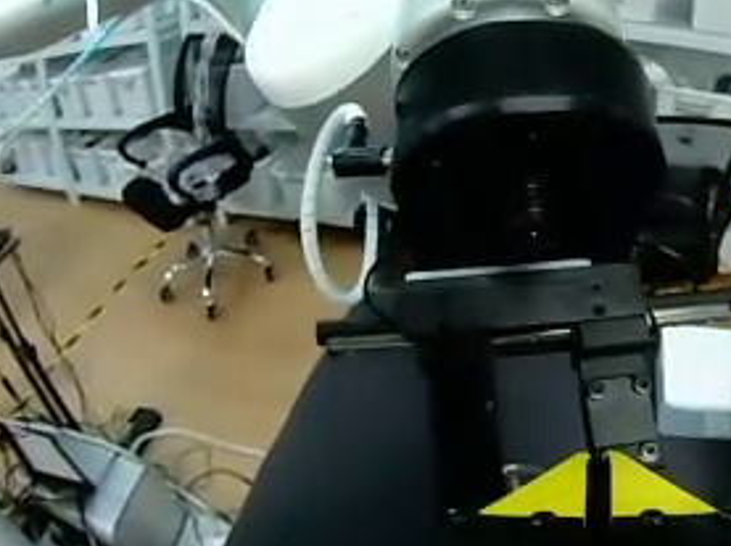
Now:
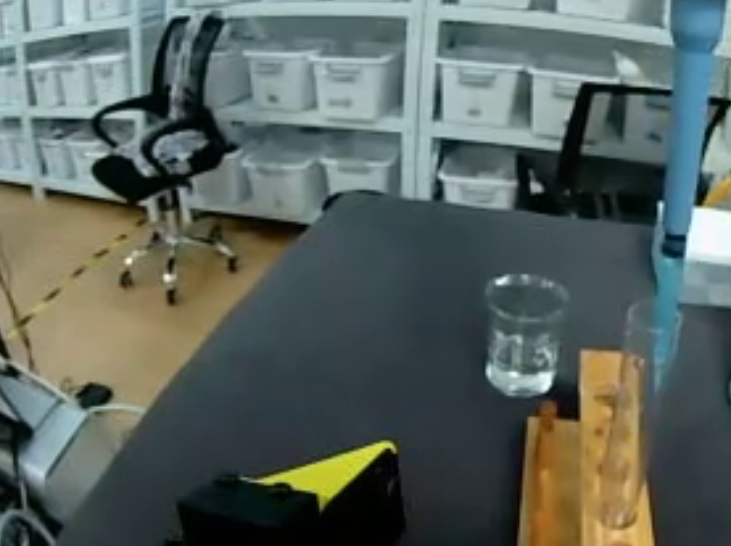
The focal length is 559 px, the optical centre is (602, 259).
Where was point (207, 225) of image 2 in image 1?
[241, 230]
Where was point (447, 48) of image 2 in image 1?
hidden
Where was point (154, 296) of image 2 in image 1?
[194, 311]
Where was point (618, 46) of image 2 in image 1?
[644, 49]
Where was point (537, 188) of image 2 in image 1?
hidden
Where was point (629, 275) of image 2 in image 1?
hidden
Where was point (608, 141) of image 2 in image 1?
hidden
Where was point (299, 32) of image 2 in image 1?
hidden
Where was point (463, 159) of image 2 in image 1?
hidden
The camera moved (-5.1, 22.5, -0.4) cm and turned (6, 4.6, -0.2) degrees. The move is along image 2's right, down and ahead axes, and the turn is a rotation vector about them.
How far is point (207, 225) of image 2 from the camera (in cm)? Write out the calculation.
Match in image 1: (241, 230)
Lens distortion: too large to triangulate
Depth ≈ 202.2 cm
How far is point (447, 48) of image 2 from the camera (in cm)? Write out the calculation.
Match in image 1: hidden, so can't triangulate
Depth ≈ 191.9 cm
